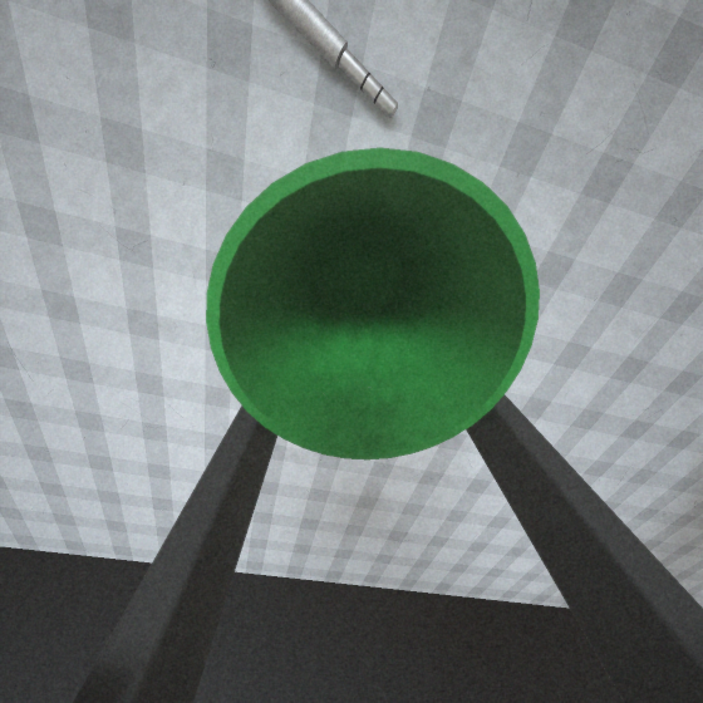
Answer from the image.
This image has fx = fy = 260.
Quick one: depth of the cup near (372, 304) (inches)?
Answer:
approx. 6.3 in
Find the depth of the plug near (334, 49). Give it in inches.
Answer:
approx. 4.2 in
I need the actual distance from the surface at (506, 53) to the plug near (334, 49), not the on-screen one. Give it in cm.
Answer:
approx. 7.5 cm
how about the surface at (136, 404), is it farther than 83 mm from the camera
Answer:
yes
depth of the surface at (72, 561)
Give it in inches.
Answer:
approx. 15.2 in
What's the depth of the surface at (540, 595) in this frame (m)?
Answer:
approx. 0.351 m
